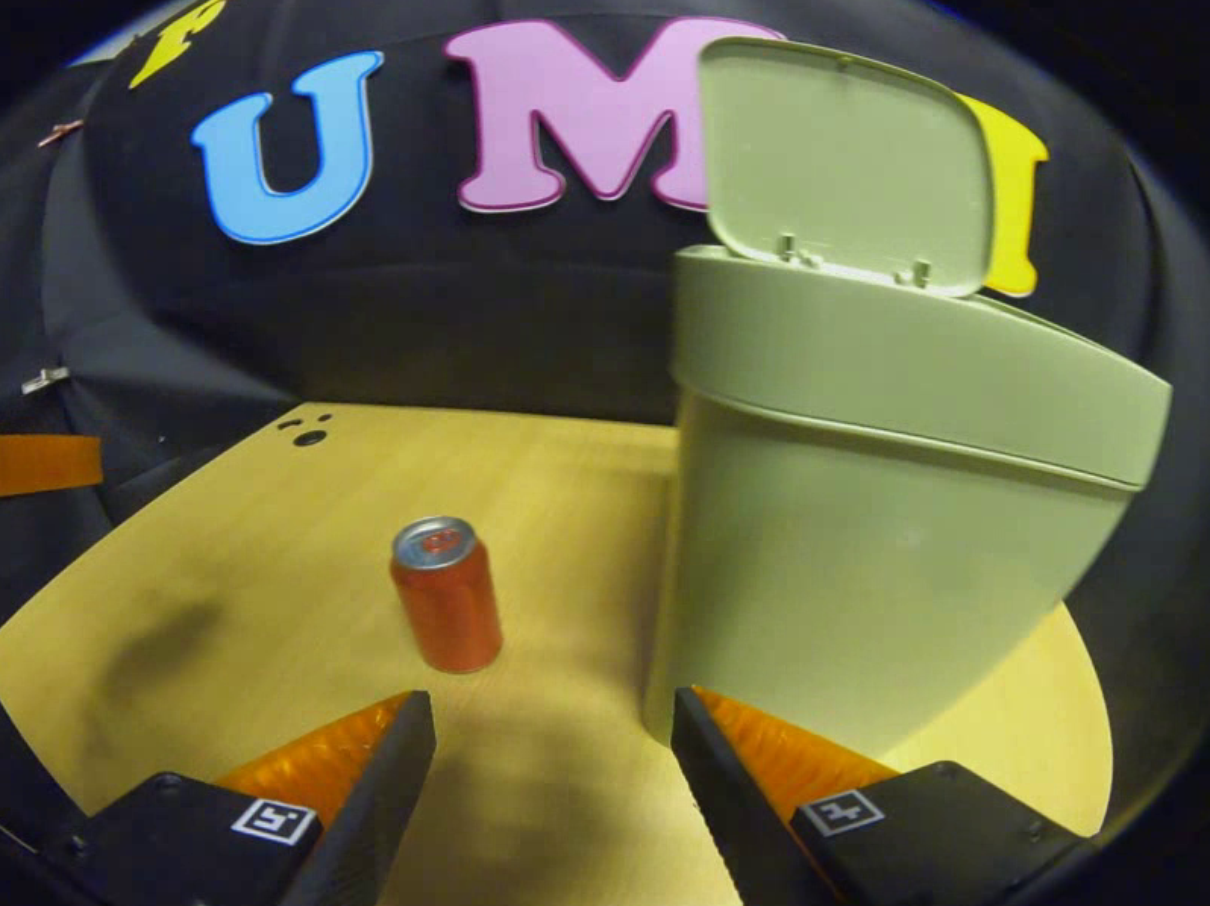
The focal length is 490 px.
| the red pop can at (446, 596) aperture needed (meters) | 0.06 |
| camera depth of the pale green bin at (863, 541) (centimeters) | 13 |
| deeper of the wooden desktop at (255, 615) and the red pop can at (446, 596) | wooden desktop |
